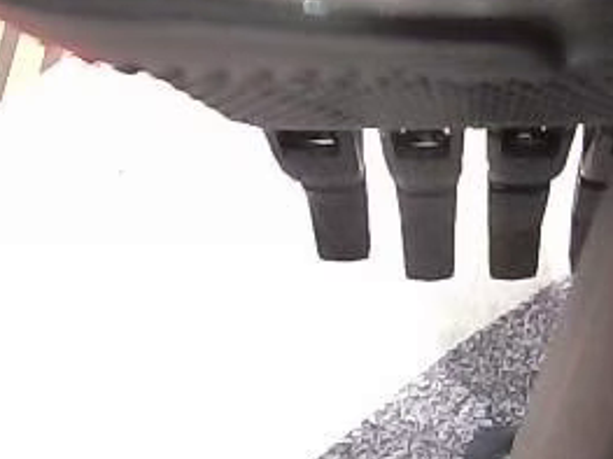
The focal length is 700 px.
**Along the viewing direction, how far away is the spot at pixel column 122, row 140? A rough figure will do.**
~616 millimeters

**Along the viewing direction, how far away is the spot at pixel column 355, row 252? A rough figure will do.**
~171 millimeters

**Along the viewing direction, how far away is the spot at pixel column 40, row 276? A rough figure will do.**
~598 millimeters

**Along the viewing direction, how far away is the spot at pixel column 504, row 453? A rough figure will do.**
~464 millimeters

**Along the viewing direction, how far away is the spot at pixel column 609, row 287? A rough figure will do.**
~55 millimeters

**Along the viewing direction, how far away is the spot at pixel column 47, row 441? A rough figure will do.**
~556 millimeters

**Could you work out the distance between the spot at pixel column 40, row 276 and the spot at pixel column 332, row 327? A rough figure will do.**
~233 millimeters

